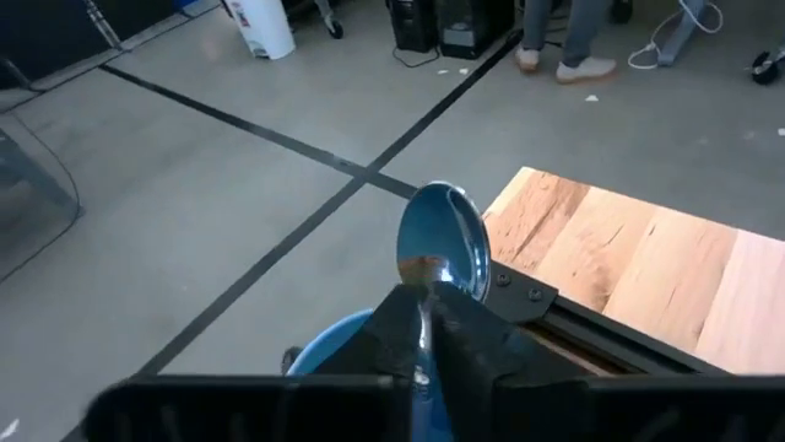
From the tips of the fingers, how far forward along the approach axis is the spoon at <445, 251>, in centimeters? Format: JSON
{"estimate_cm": 1.6}

